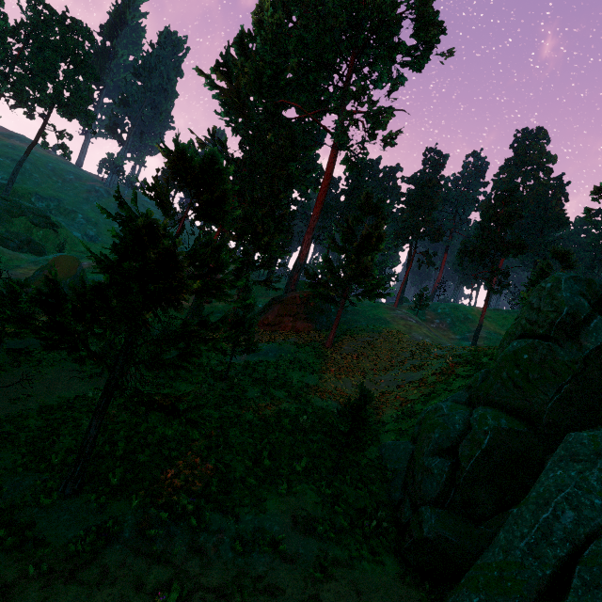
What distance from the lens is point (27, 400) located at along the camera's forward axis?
16.5 metres

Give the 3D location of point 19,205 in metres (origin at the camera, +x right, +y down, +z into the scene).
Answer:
(-46.86, -15.88, 50.06)

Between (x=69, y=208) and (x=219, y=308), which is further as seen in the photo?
(x=69, y=208)

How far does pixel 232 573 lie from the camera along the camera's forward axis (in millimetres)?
7961

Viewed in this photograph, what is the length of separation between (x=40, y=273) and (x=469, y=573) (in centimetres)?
4326

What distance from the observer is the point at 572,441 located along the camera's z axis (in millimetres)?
8172

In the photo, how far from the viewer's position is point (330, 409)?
59.1 ft

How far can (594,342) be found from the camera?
34.8 feet

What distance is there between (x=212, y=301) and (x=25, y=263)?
928 inches

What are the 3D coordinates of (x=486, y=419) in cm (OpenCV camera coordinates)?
(644, 412, 1043)

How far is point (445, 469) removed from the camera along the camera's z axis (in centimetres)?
1038

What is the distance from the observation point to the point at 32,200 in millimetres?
61438

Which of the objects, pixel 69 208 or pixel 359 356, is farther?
pixel 69 208

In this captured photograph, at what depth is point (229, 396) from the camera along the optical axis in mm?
17672

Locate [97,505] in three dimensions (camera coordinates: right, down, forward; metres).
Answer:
(-5.87, 5.89, 8.67)

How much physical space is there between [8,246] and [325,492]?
58469mm

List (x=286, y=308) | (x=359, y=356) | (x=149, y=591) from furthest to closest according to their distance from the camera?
1. (x=286, y=308)
2. (x=359, y=356)
3. (x=149, y=591)

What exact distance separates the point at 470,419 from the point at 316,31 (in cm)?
4584

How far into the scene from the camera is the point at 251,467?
11320 mm

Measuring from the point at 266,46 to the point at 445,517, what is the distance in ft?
151

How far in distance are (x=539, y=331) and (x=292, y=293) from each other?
2790cm

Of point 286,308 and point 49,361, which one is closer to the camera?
point 49,361

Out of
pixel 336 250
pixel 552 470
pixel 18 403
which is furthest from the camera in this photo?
pixel 336 250
